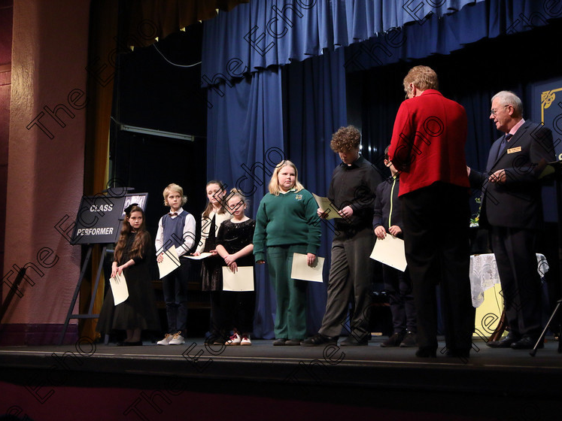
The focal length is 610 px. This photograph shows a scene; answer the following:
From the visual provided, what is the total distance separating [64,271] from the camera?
5.58 metres

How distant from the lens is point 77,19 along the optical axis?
234 inches

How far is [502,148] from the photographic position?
145 inches

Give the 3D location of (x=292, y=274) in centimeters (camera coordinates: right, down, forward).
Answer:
(8, 44, 426)

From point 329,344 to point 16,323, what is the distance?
2.90 meters

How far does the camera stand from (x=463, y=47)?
6.07 meters

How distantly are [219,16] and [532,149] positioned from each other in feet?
13.7

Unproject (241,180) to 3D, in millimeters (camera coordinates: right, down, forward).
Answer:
(-403, -306, 6334)

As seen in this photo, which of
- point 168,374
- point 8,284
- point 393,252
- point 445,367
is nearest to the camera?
point 445,367

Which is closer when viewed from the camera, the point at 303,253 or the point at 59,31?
the point at 303,253

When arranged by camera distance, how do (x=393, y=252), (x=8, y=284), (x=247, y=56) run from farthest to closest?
(x=247, y=56), (x=8, y=284), (x=393, y=252)

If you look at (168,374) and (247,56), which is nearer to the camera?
(168,374)

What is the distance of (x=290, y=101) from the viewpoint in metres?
6.67

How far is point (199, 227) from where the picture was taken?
282 inches

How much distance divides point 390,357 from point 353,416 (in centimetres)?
43

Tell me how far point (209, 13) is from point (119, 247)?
2382 millimetres

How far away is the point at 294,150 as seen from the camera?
6628 millimetres

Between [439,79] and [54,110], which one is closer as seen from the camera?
[54,110]

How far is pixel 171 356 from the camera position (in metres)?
3.04

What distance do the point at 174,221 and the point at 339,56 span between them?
2613 mm

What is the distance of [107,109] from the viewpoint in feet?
19.9

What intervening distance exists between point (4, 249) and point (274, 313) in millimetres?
2529

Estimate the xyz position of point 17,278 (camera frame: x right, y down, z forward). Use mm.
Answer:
(-2248, 582, 5278)
